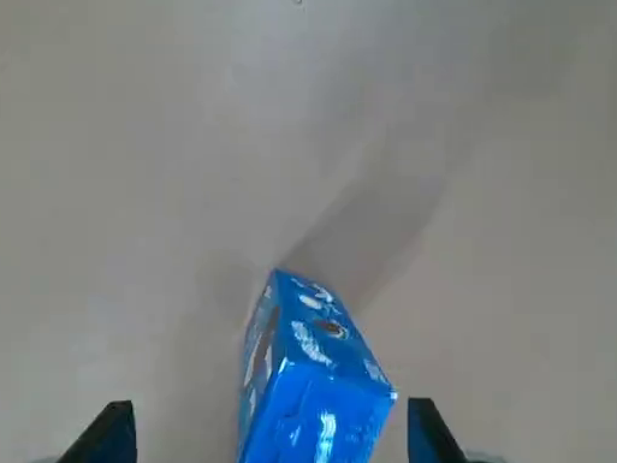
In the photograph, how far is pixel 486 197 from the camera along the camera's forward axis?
1.220 ft

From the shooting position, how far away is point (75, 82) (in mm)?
341

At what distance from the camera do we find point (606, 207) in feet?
1.243

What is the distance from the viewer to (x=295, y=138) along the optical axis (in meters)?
0.356

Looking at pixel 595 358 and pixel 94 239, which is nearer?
pixel 94 239

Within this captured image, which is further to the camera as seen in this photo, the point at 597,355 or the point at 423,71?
the point at 597,355

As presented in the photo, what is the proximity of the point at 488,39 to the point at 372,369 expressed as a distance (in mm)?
275

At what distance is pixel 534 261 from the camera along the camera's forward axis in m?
0.381

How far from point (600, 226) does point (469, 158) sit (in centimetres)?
12.5

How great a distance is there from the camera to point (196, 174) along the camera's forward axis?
1.164ft

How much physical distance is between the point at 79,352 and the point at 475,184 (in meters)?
0.342

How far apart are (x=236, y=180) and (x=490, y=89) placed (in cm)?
20.8

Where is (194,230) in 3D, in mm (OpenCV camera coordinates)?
(-89, -1, 360)

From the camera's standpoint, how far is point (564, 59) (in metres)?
0.362

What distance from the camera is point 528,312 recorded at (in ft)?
1.266

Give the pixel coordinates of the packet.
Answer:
(307, 411)

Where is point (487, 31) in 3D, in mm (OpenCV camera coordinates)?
(136, -151, 356)

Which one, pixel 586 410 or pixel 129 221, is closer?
pixel 129 221
